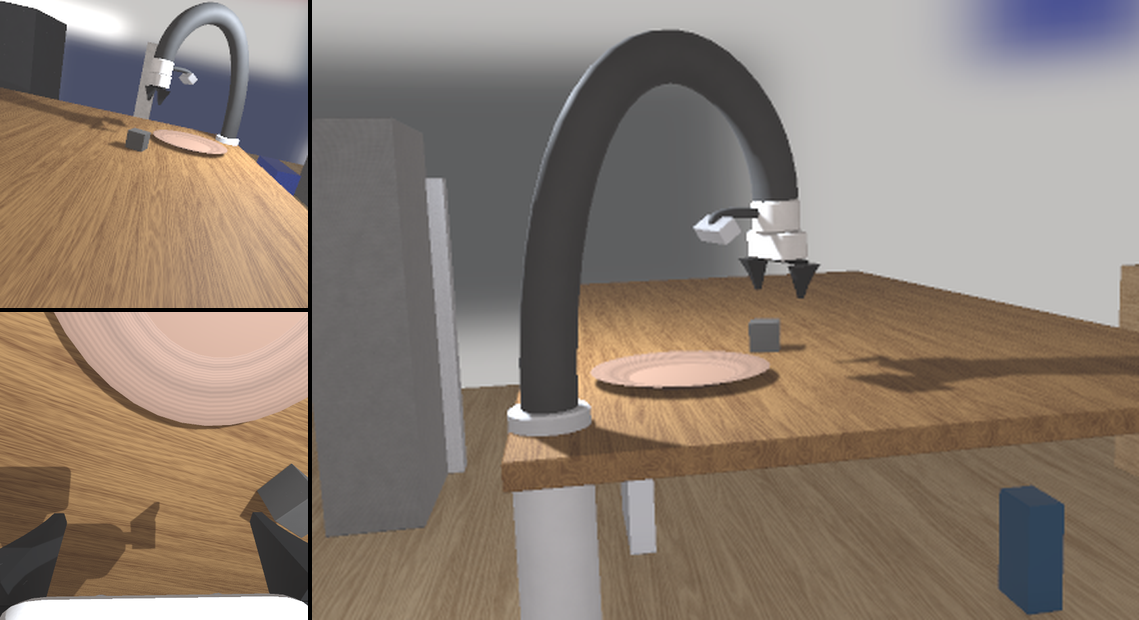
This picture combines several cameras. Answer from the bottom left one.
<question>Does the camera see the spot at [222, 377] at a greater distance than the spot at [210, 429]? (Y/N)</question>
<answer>N</answer>
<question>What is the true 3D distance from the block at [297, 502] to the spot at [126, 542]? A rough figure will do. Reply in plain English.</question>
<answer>They're about 21 centimeters apart.</answer>
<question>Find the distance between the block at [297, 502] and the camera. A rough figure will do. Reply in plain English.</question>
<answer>Around 21 centimeters.</answer>
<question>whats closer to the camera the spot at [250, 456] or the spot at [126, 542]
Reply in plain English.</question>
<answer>That would be the spot at [250, 456].</answer>
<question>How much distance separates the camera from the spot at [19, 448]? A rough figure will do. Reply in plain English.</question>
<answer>Roughly 22 centimeters.</answer>
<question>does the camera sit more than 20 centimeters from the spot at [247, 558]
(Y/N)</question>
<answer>Y</answer>
